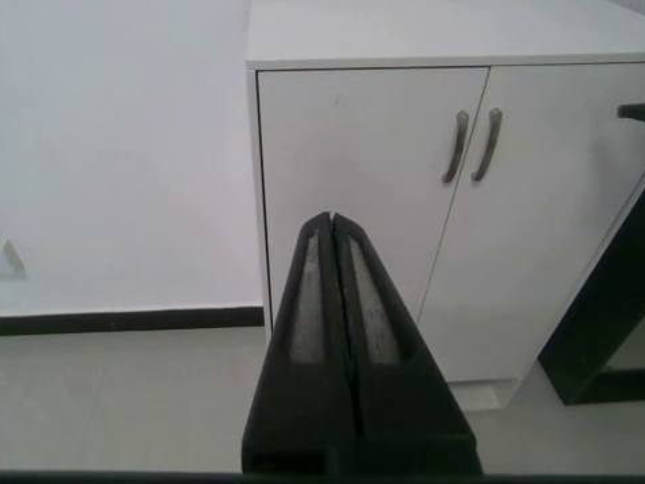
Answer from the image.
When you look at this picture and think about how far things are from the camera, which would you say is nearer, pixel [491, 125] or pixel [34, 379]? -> pixel [491, 125]
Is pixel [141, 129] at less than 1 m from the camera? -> Yes
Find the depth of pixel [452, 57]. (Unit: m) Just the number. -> 0.415
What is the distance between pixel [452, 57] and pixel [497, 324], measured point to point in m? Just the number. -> 0.457
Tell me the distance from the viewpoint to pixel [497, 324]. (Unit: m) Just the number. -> 0.719
